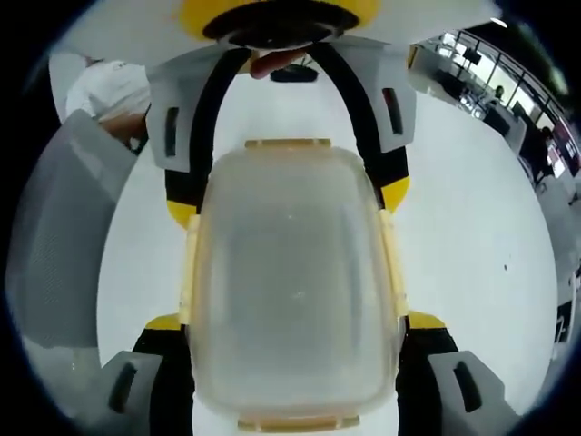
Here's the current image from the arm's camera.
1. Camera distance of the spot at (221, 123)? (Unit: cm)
25.5 cm
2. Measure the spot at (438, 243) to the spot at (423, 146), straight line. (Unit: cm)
17.4 cm
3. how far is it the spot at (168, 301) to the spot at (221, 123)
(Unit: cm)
25.4 cm
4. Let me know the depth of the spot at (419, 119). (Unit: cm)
29.0 cm
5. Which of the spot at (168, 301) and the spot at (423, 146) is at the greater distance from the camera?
the spot at (423, 146)
